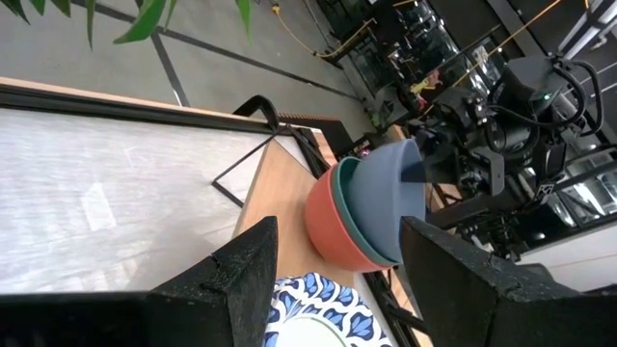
<question>Check if point column 427, row 37 is closer to camera than point column 401, row 134.</question>
<answer>No.</answer>
<question>Of point column 416, row 94 and point column 498, row 180, is the latter farther from the camera?</question>
<answer>No.</answer>
<question>Point column 102, row 29 vs point column 69, row 93: is the first one nearer the camera?</question>
<answer>No.</answer>
